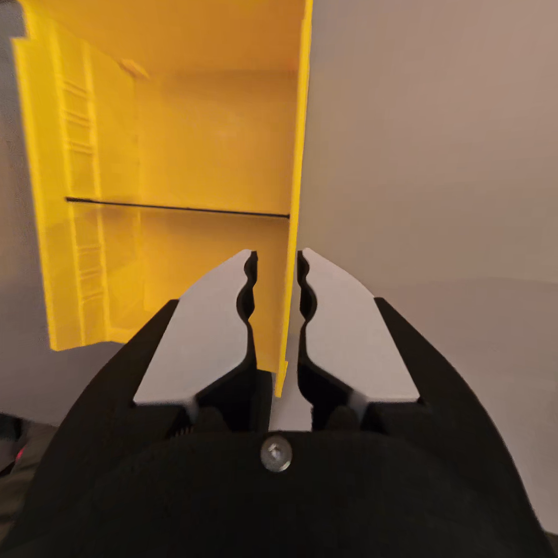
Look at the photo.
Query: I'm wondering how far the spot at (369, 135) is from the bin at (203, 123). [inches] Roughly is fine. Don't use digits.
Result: six inches
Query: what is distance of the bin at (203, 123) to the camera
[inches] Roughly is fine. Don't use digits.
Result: ten inches
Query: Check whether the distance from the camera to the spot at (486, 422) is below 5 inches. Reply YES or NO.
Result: YES
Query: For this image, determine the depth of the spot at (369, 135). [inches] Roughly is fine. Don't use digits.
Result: nine inches
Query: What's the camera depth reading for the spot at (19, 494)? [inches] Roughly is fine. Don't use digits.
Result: sixteen inches
